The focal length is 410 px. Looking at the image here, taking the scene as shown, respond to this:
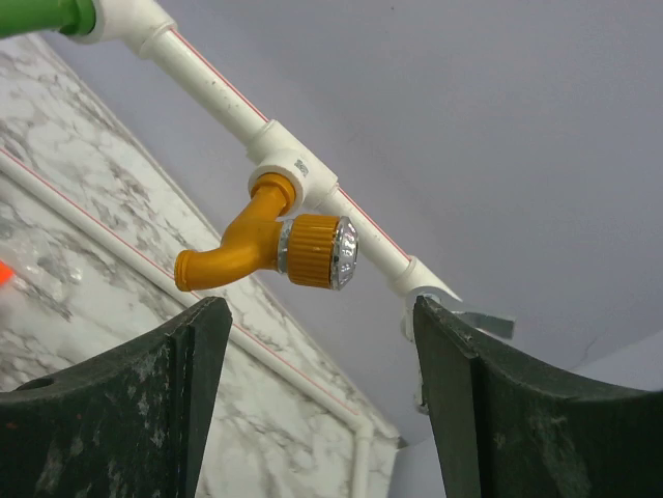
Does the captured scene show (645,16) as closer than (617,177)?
Yes

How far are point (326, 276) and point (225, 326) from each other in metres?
0.06

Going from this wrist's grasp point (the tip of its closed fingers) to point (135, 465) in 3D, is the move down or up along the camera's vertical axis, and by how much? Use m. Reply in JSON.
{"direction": "down", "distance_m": 0.023}

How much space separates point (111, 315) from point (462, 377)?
0.56 m

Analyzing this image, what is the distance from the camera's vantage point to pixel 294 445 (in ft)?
2.07

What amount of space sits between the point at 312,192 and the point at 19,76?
681 millimetres

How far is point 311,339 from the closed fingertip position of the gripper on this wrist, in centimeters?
68.3

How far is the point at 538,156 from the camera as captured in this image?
0.57 meters

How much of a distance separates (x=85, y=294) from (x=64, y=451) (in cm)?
55.0

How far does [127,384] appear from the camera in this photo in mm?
78

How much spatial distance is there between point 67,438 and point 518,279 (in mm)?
682

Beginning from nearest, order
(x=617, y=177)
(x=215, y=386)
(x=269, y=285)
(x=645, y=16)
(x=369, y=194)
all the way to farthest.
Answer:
(x=215, y=386), (x=645, y=16), (x=617, y=177), (x=369, y=194), (x=269, y=285)

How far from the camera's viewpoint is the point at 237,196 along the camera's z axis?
0.76m

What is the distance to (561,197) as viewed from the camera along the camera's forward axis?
58.6cm

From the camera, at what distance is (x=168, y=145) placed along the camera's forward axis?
2.517 ft

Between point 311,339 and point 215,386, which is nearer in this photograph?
point 215,386

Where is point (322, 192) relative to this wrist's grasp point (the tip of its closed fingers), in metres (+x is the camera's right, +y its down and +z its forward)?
(-0.003, -0.061, 0.138)

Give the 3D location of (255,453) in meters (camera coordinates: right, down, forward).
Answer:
(-0.113, 0.287, 0.574)

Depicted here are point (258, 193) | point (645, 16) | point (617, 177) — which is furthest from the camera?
point (617, 177)

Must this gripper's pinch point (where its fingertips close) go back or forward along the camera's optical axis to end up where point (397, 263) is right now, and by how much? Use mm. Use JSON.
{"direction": "forward", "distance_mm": 162}

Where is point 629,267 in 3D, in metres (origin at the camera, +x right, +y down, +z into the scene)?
(0.437, 0.022, 0.595)

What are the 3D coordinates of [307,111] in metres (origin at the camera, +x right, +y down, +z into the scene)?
(-0.045, -0.228, 0.660)

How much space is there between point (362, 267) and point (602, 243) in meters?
0.38

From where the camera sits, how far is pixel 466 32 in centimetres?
54.5

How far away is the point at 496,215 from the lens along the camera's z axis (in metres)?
0.63

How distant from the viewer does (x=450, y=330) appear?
104mm
